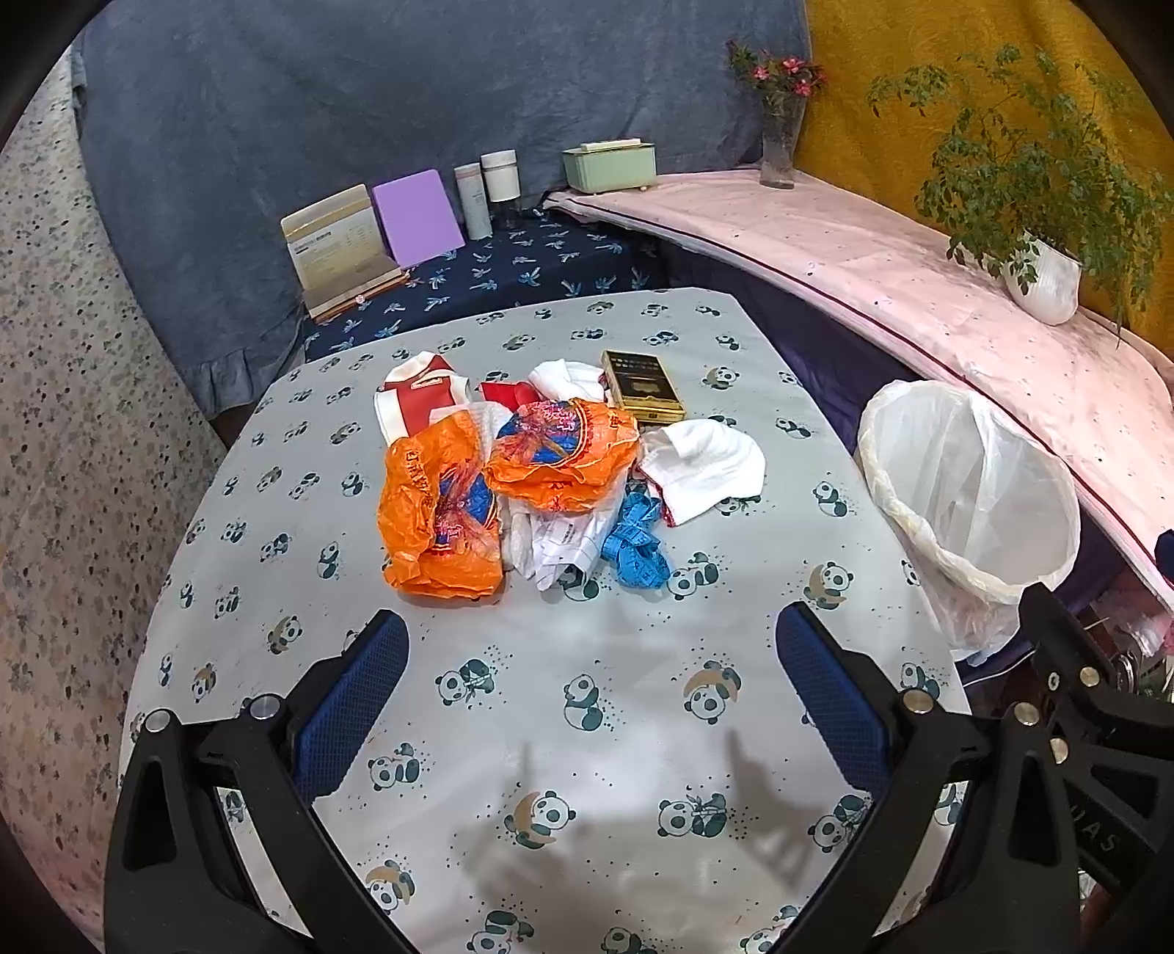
Check whether the white textured cloth at (698, 465) measures more than 3 cm from side to side.
Answer: yes
